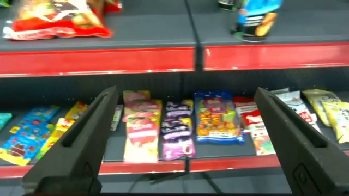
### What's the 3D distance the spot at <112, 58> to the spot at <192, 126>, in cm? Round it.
44 cm.

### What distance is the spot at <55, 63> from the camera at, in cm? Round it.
30 cm.

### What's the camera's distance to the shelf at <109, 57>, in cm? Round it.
30 cm.

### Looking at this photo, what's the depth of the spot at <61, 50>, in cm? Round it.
30 cm.

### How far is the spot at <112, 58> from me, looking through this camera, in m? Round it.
0.30 m.

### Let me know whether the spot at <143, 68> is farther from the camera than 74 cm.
No.

